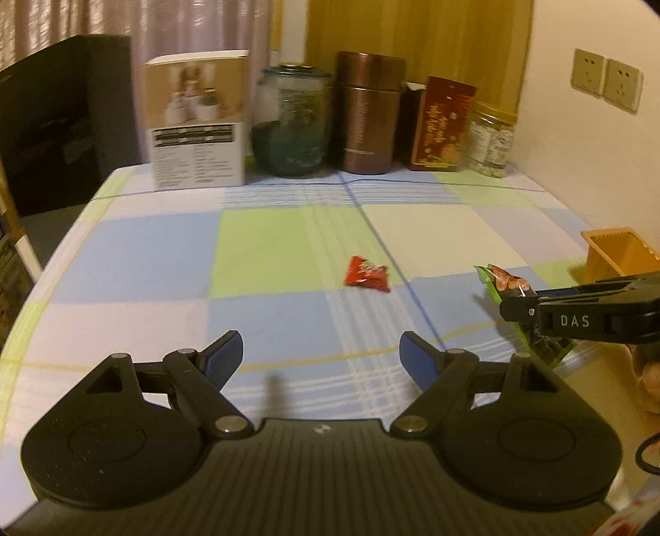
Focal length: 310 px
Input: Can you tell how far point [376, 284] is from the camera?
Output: 10.6 in, roughly.
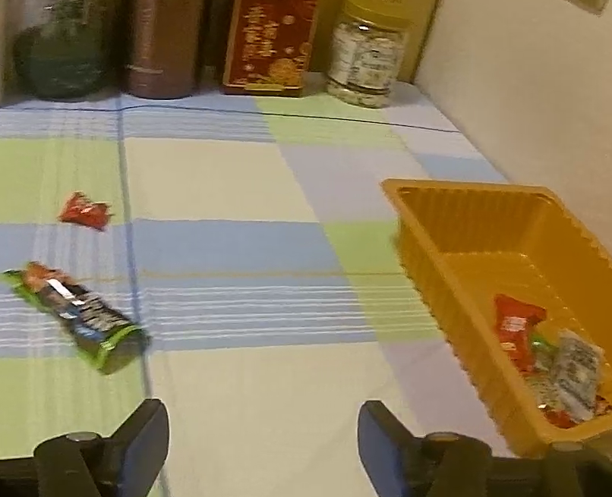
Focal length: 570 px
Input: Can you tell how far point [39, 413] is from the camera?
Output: 12.1 in, roughly.
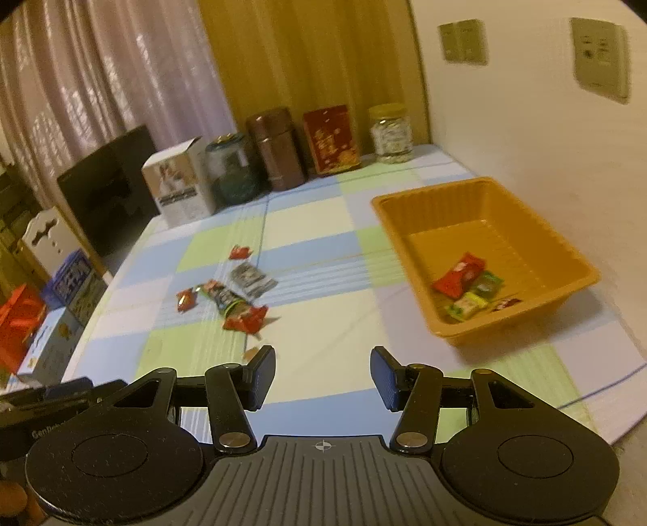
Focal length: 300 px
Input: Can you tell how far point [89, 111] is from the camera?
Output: 44.7 in, roughly.
